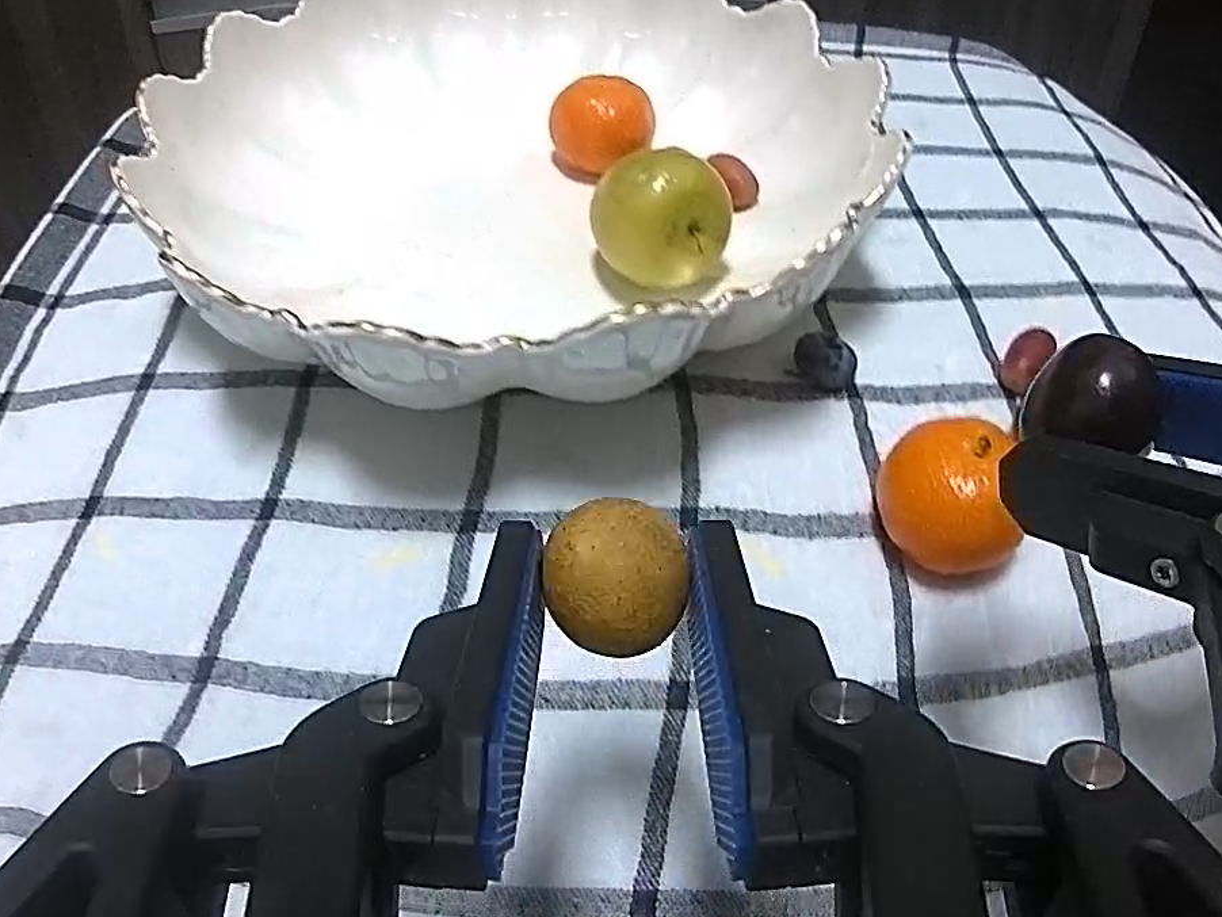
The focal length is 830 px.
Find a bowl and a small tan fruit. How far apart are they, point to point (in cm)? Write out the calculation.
Bowl: pixel (348, 193), depth ≈ 33.0 cm
Small tan fruit: pixel (611, 565), depth ≈ 10.6 cm
Offset in the image plane ≈ 14.2 cm
Depth offset = 33.0 - 10.6 = 22.4 cm
Straight-line distance = sqrt(offset in the image plane^2 + depth offset^2) = sqrt(14.2^2 + 22.4^2) = 26.5 cm
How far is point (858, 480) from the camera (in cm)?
24.1
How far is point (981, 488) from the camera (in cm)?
20.0
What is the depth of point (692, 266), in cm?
27.3
